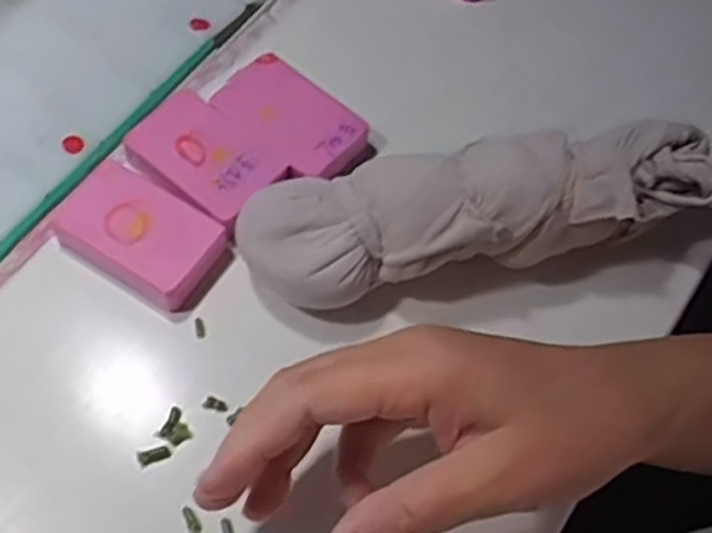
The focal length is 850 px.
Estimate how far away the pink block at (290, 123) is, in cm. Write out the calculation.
Edge pixels: (239, 70), (353, 166)
Actual size ≈ 7.2 cm
Size in the image = sqrt((353 - 239)^2 + (166 - 70)^2) = 149 px
Distance from the camera = focal length * actual size / size in the image = 850 * 7.2 / 149 = 41.1 cm
